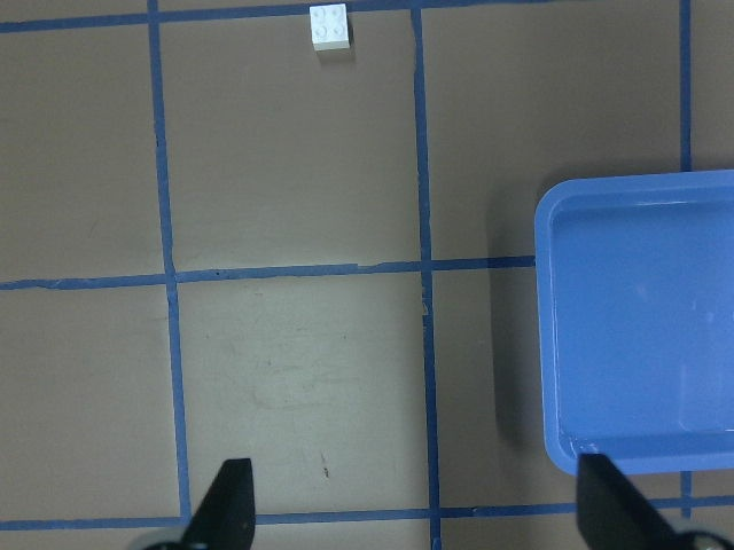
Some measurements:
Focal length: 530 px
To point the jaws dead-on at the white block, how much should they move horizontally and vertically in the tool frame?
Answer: Left by 49 mm, up by 243 mm
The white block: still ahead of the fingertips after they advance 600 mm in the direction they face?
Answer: Nope
